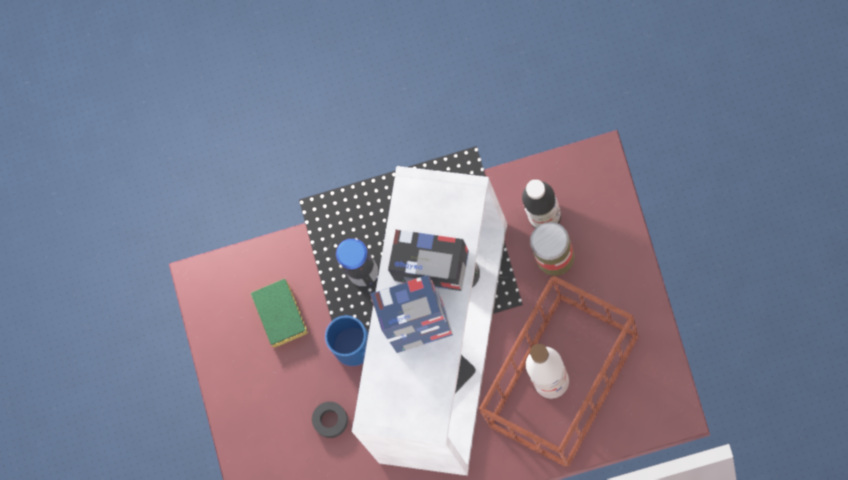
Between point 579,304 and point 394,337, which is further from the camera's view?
point 579,304

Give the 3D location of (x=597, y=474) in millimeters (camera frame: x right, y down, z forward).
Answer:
(341, 461, 5416)

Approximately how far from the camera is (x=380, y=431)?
444.5 centimetres

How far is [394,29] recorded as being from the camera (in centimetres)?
570.8

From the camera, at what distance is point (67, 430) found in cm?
558.4

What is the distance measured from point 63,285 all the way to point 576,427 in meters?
1.49

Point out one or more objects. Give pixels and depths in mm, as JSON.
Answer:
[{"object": "can", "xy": [357, 262], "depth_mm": 4690}, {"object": "mug", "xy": [347, 340], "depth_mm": 4793}]

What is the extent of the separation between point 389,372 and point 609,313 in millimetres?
430

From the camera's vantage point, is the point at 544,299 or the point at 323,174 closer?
the point at 544,299

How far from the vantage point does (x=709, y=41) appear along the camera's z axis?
5.61 meters

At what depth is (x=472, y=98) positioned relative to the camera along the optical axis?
564.7cm

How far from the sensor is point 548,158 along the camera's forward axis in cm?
483.3

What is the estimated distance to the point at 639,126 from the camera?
219.86 inches

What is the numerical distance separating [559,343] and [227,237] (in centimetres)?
111.4

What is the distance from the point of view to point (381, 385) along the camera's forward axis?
14.647 ft

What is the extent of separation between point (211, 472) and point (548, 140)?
95.6 centimetres

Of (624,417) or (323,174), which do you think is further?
(323,174)

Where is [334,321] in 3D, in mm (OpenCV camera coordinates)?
(-153, 140, 4723)
